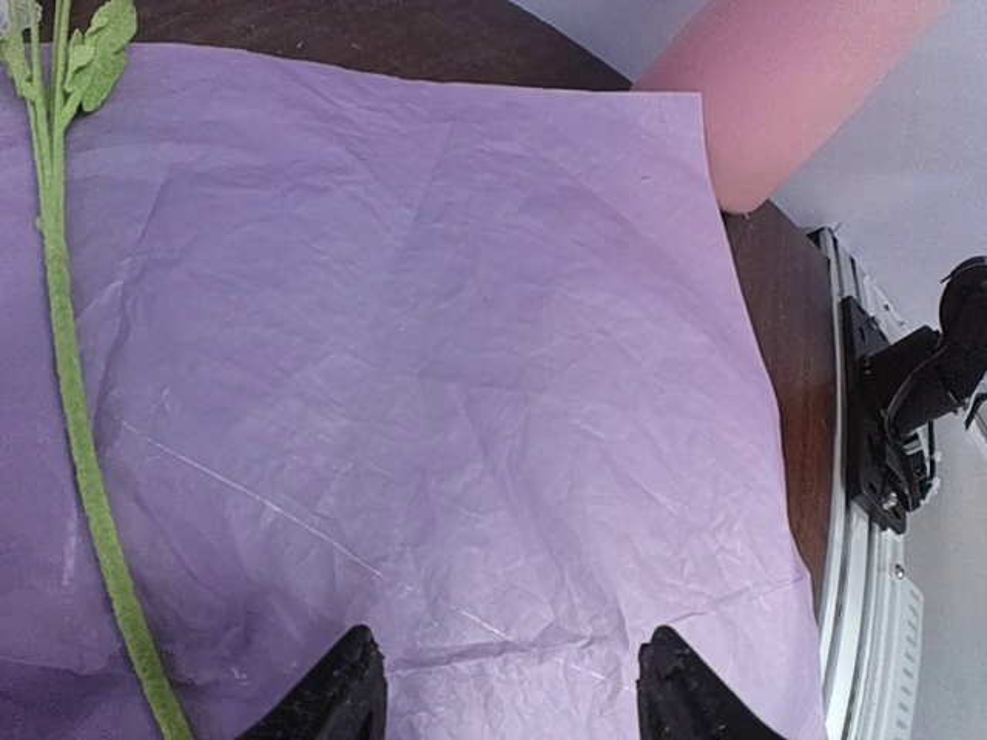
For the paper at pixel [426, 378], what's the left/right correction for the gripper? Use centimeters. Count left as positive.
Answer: +2.8
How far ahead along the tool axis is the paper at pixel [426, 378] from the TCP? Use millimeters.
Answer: 90
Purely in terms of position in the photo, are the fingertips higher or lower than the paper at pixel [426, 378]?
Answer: lower
